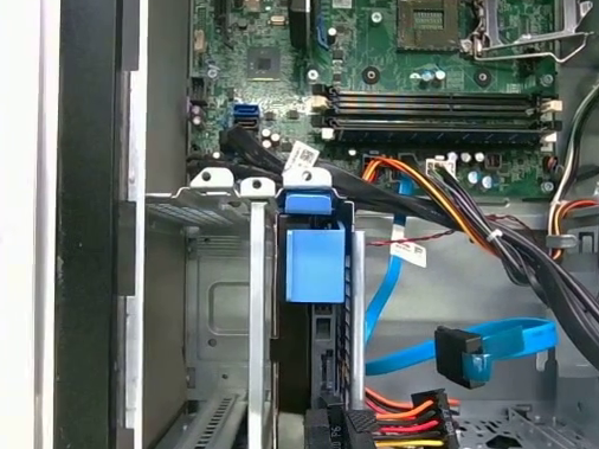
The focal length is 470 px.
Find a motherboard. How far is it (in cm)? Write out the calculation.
Location: (337, 56)
Endpoints: (192, 80), (555, 80)
Apparent size = 555 − 192 = 363 px
Real size ≈ 24.0 cm
Distance from the camera = focal length × real size ÷ apparent size = 470 × 24.0 ÷ 363 = 31.1 cm
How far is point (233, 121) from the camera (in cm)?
30.5
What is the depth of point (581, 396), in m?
0.29
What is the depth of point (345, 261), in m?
0.18
